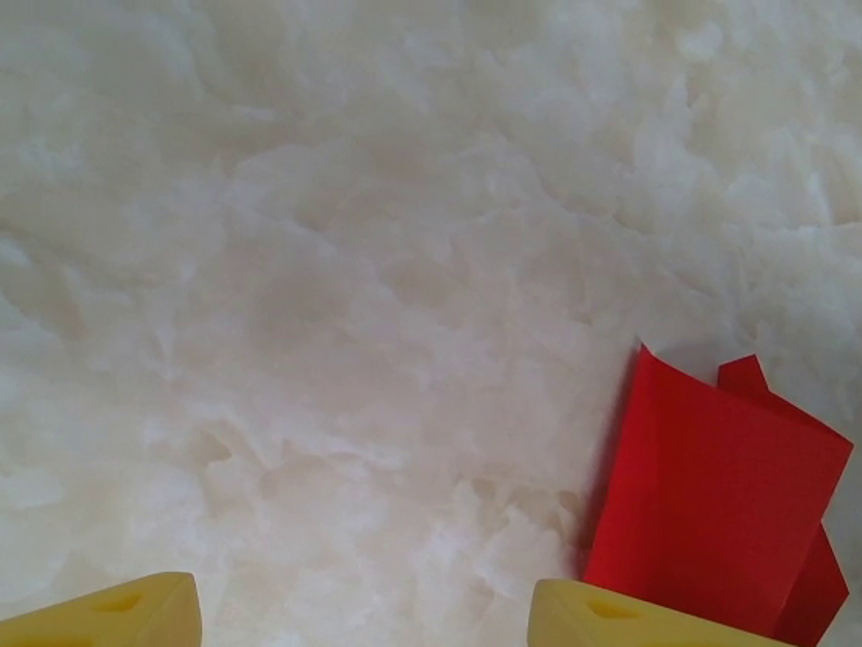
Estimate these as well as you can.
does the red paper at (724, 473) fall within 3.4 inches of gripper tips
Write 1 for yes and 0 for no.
0
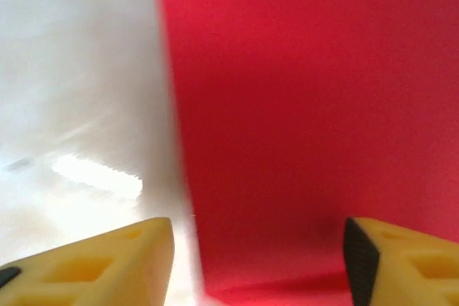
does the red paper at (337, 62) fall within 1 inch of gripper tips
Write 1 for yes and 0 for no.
0
